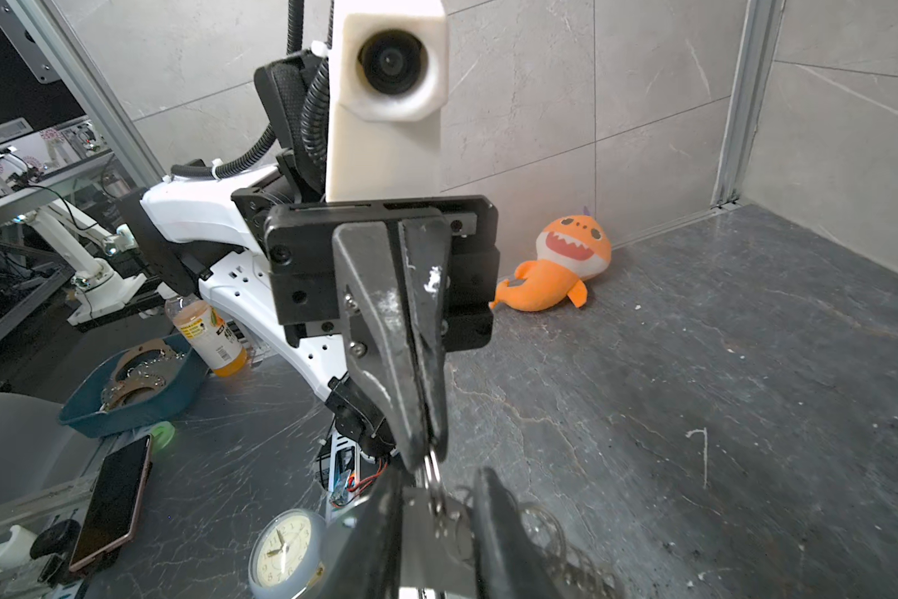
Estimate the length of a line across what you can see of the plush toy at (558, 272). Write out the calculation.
Actual size ≈ 18.5 cm
Opposite edges: (528, 310), (598, 224)
Apparent size = √((598 − 528)² + (310 − 224)²) = 111 px
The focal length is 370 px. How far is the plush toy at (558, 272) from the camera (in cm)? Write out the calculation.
Distance from the camera = focal length × actual size / apparent size = 370 × 18.5 / 111 = 61.7 cm
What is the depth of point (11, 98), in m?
0.59
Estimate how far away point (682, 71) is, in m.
0.67
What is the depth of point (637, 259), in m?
0.69
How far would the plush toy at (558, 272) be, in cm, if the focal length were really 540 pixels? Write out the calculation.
Distance from the camera = focal length × actual size / apparent size = 540 × 18.5 / 111 = 90.0 cm
